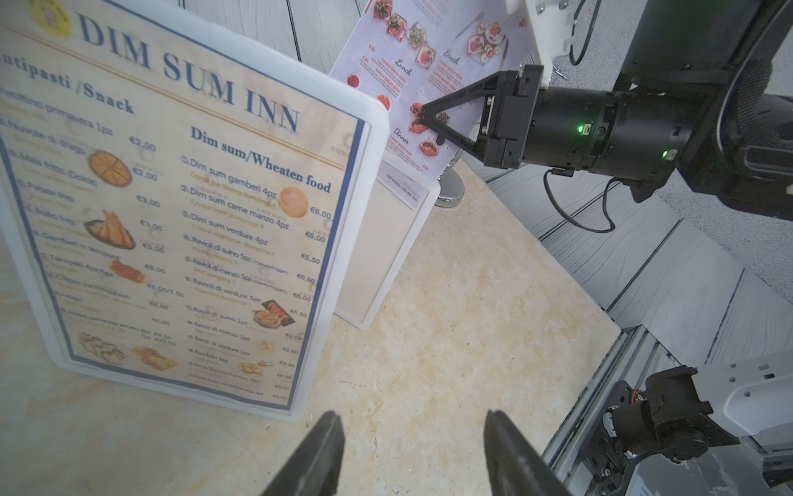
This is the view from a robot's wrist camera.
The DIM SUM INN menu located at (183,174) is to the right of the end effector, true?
nope

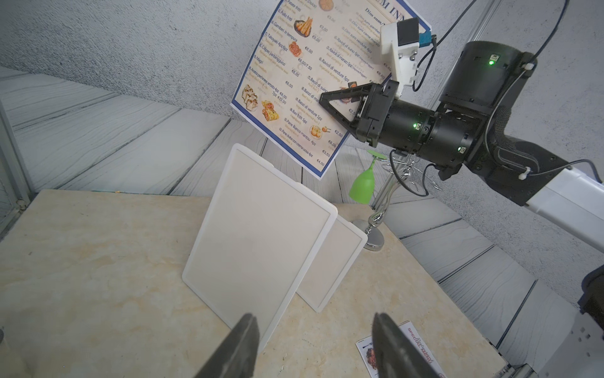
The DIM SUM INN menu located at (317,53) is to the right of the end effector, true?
yep

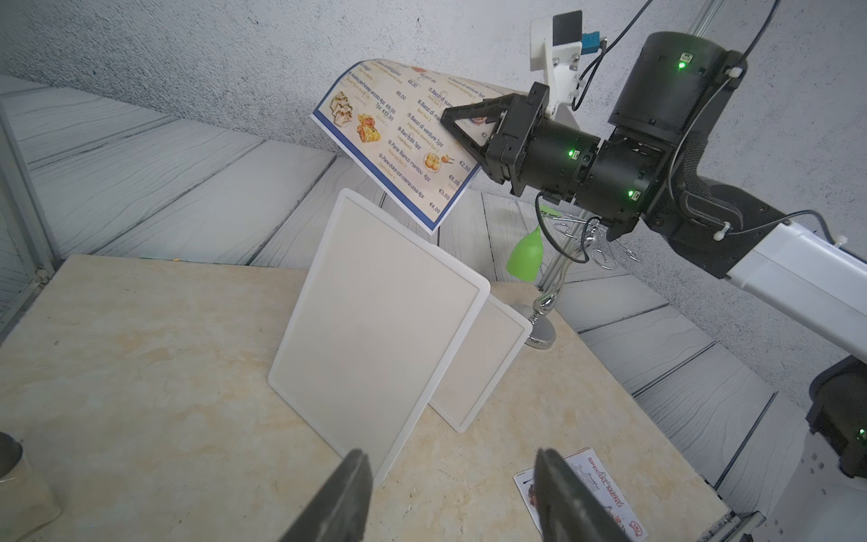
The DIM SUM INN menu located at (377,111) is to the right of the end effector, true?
nope

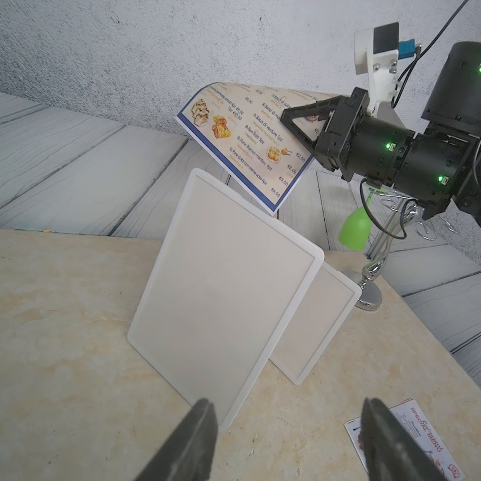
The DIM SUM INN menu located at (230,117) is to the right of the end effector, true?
nope

